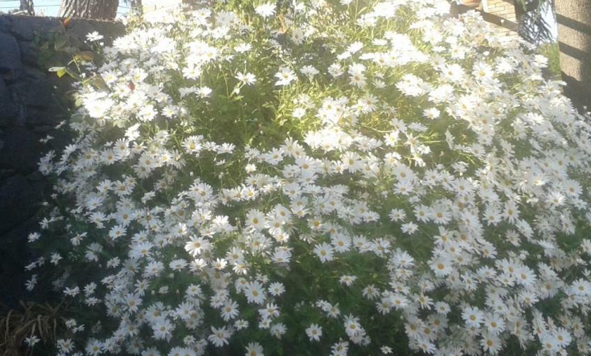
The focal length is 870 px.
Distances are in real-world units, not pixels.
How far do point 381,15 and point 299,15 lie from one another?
0.43 m

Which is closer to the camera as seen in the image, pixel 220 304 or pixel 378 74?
pixel 220 304

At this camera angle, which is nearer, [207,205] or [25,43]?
[207,205]

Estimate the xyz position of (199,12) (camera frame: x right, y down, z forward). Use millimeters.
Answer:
(-500, -859, 4512)

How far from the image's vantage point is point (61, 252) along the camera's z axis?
3.83m

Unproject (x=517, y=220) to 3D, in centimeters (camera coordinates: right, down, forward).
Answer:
(94, 18, 373)

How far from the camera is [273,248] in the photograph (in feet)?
10.7

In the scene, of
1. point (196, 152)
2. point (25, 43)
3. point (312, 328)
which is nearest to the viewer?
point (312, 328)

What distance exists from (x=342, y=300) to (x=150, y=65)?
1605 millimetres

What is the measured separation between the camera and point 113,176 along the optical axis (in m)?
3.82

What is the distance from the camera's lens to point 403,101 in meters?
4.04

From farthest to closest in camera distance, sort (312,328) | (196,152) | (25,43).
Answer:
(25,43)
(196,152)
(312,328)

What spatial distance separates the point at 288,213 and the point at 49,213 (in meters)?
1.44

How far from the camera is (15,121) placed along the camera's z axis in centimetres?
436

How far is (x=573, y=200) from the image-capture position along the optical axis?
3944 millimetres

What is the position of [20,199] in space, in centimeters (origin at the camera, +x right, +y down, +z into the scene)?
(-137, 11, 431)

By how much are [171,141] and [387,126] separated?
0.97m

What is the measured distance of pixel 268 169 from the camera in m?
3.63

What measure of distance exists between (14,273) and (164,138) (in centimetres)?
112

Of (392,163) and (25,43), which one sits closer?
(392,163)

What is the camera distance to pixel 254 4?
4856 millimetres

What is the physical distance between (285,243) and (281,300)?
212mm

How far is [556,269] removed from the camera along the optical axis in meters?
3.79
